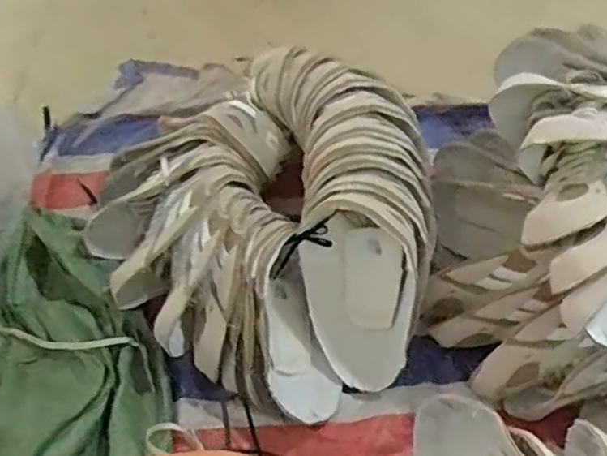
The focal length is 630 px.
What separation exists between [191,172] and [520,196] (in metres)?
0.454

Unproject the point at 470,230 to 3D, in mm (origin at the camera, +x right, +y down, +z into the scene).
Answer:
(258, 4, 957)

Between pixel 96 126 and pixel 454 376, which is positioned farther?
pixel 96 126

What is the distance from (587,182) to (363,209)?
0.257 metres

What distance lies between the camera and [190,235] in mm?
823

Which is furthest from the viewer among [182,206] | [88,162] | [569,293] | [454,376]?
[88,162]

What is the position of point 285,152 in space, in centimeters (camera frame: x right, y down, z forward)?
(-2.6, -11.3, 94.7)

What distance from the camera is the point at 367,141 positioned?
2.656 feet

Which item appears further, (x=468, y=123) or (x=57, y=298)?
(x=468, y=123)

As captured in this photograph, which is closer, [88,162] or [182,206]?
[182,206]

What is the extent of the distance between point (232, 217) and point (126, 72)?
0.525 m

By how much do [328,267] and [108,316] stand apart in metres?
0.297

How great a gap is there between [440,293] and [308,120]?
304 mm

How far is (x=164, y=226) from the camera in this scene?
84.4 centimetres

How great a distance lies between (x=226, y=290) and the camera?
785mm

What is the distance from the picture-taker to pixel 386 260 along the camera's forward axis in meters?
0.799

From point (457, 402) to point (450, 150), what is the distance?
0.428 metres

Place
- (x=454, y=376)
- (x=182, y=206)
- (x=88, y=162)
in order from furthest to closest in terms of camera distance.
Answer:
1. (x=88, y=162)
2. (x=182, y=206)
3. (x=454, y=376)

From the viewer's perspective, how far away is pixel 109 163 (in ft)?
3.430

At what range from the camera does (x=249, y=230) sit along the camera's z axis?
31.76 inches

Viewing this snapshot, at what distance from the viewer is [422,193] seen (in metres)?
0.807

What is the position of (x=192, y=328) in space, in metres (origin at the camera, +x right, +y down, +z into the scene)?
(-0.141, 0.127, 0.809)

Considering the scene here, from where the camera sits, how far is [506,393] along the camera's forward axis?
75.7cm
